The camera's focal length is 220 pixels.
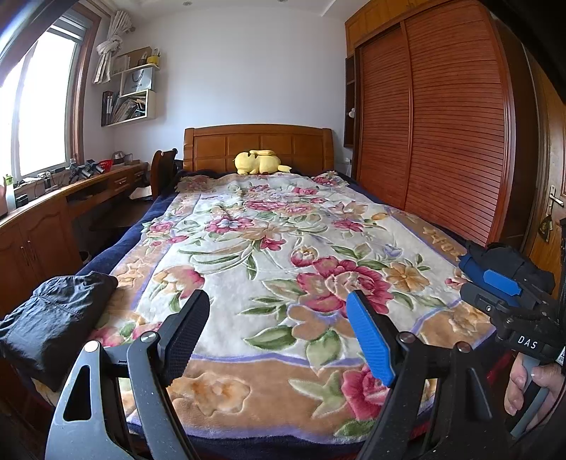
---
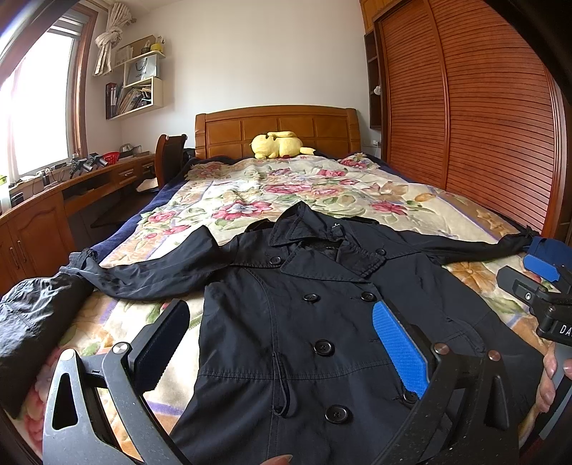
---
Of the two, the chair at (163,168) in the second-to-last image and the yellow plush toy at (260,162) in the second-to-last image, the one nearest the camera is the chair.
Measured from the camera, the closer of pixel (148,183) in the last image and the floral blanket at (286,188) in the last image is the floral blanket at (286,188) in the last image.
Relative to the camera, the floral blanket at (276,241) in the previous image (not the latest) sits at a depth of 77 centimetres.
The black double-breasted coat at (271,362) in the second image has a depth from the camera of 22 centimetres.
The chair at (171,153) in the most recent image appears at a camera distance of 119 centimetres.
